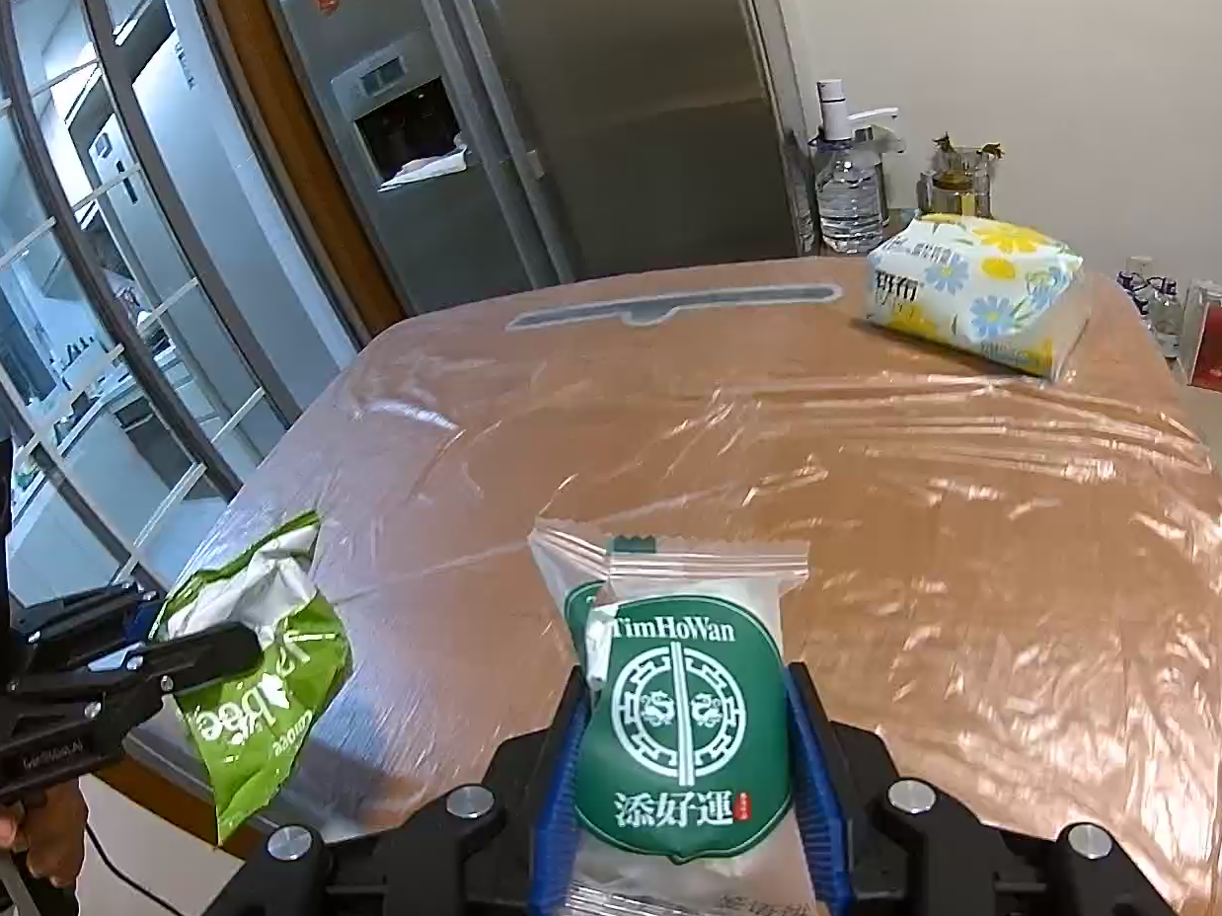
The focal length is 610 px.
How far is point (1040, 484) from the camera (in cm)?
23.7
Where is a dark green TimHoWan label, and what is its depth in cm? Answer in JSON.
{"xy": [684, 770], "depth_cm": 9.0}
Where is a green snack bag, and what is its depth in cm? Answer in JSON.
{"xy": [246, 725], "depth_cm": 15.5}
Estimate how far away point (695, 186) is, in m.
0.92
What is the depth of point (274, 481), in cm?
41.7
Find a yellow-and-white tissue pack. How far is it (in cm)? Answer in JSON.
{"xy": [969, 284], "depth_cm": 28.4}
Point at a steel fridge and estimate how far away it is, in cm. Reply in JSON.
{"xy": [553, 83], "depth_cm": 78.9}
